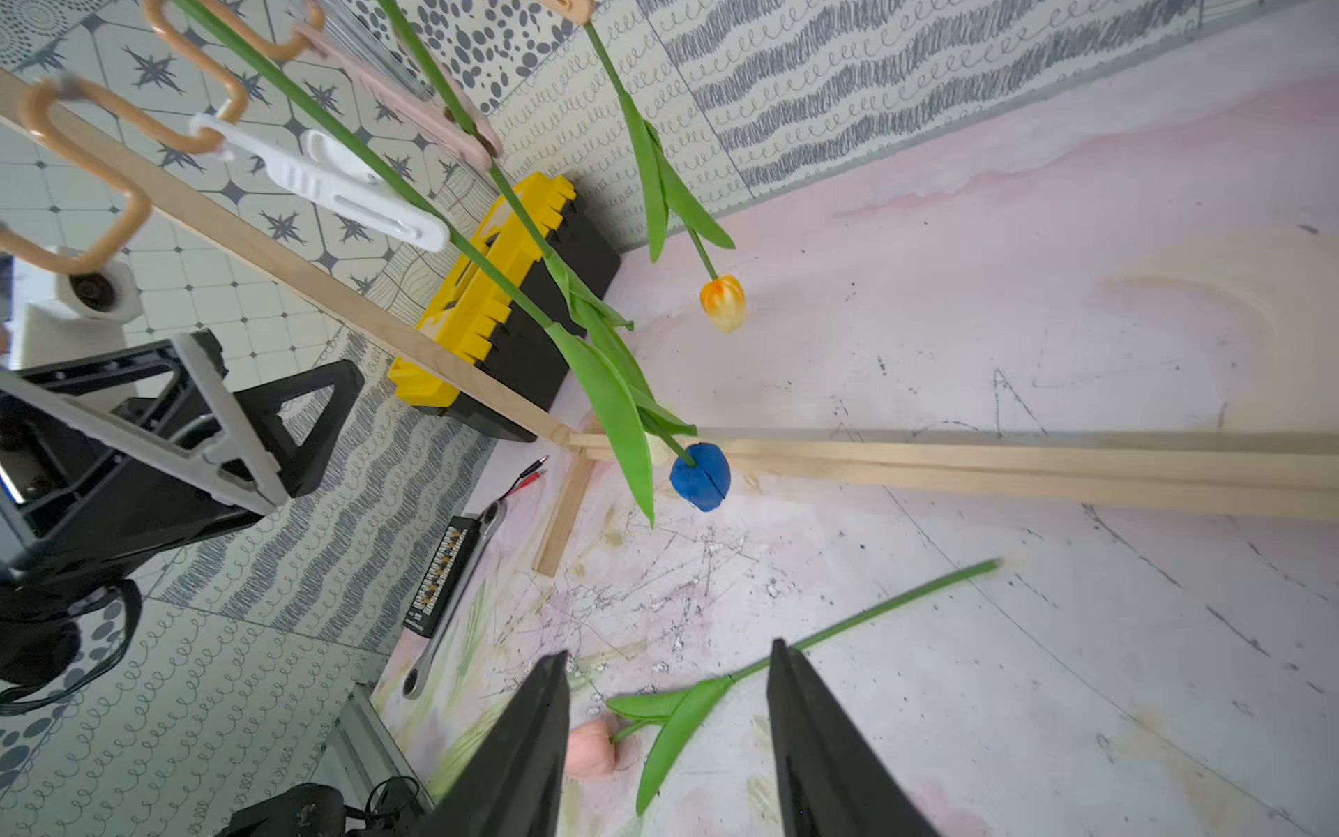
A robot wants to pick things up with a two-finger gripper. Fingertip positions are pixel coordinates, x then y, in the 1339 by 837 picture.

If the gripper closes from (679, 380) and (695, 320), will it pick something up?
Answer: No

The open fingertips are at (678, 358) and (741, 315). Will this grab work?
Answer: No

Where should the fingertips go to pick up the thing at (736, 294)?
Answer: [[697, 323], [751, 276]]

